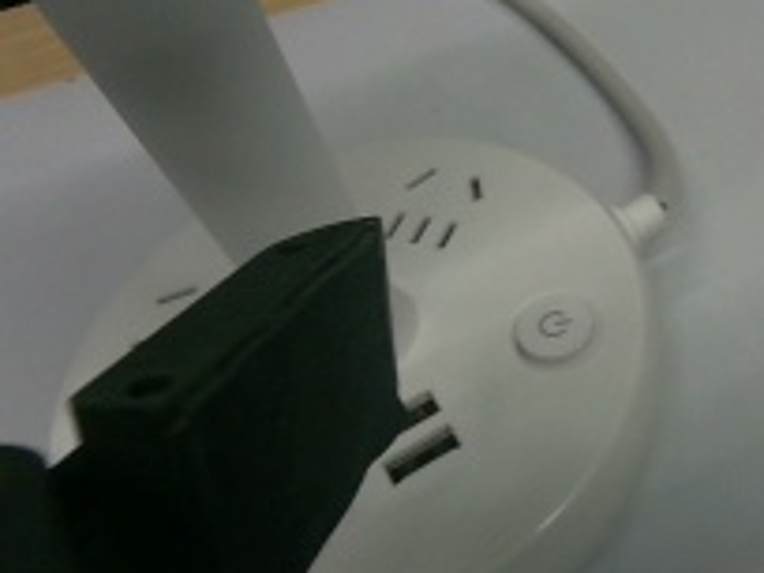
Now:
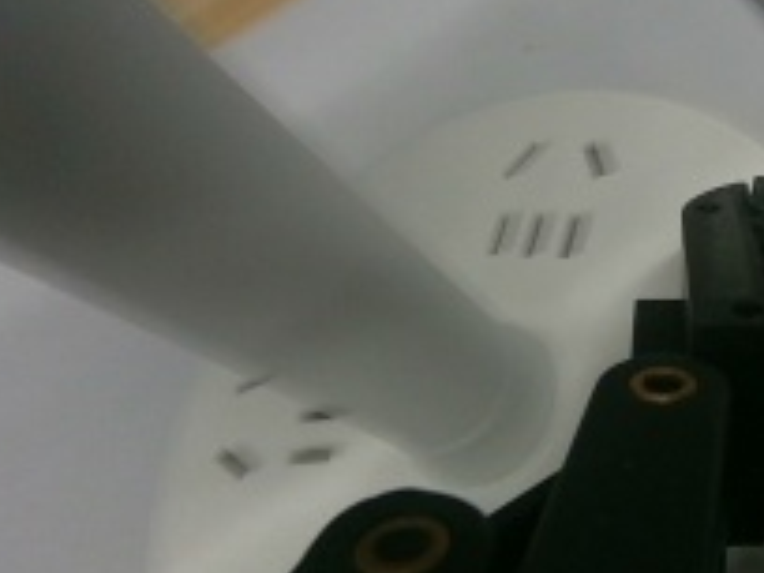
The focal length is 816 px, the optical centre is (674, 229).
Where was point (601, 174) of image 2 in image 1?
[478, 198]
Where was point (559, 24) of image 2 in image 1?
[463, 97]
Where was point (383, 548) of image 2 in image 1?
on the gripper
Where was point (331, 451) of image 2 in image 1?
hidden
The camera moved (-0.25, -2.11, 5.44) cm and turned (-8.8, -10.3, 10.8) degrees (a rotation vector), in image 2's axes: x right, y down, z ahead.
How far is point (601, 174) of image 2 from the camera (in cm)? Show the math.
Same point in image 1: (478, 198)
Lens distortion: small
With the camera's turn undone = (478, 198) rotated by (8.8, 10.3, -10.8) degrees = (612, 97)
Disparity in y = 97 − 174 = -77 px
Pixels from centre = 97 − 229 = -132 px
Depth = (focal length × move down − pixels from centre × move ahead) / disparity = (816 × (-2.11) − (-132) × 5.44) / (-77) = (-1721.76 − (-718.08)) / (-77) = -1003.68 / (-77) = 13.0 cm
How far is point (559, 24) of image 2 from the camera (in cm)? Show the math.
Same point in image 1: (463, 97)
Lens distortion: small
With the camera's turn undone = (463, 97) rotated by (8.8, 10.3, -10.8) degrees = (577, 0)
Disparity in y = 0 − 24 = -24 px
Pixels from centre = 0 − 229 = -229 px
Depth = (focal length × move down − pixels from centre × move ahead) / disparity = (816 × (-2.11) − (-229) × 5.44) / (-24) = (-1721.76 − (-1245.76)) / (-24) = -476 / (-24) = 19.8 cm
